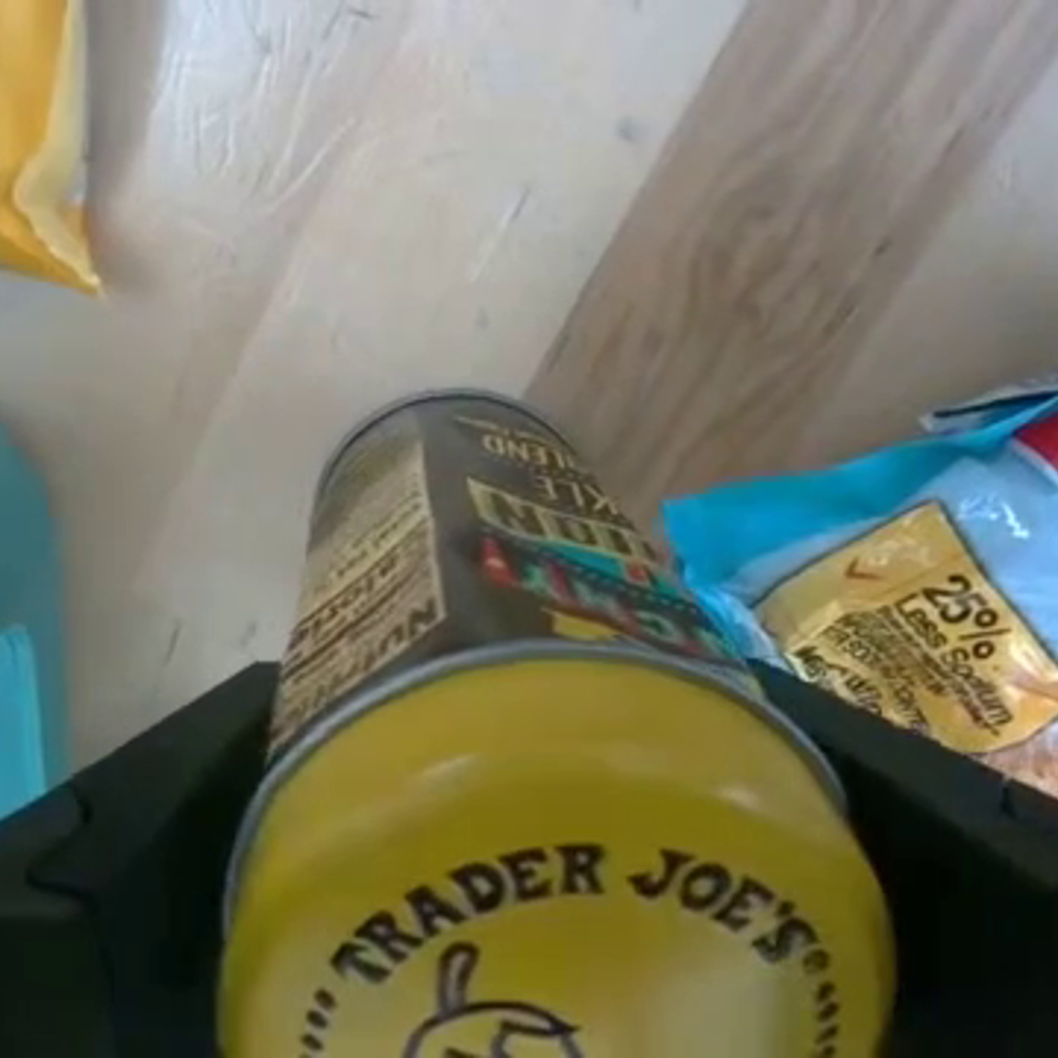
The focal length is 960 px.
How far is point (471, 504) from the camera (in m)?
0.10
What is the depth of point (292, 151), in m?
0.14
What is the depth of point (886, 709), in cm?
13.2
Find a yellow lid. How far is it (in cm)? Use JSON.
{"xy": [556, 877], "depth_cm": 6.0}
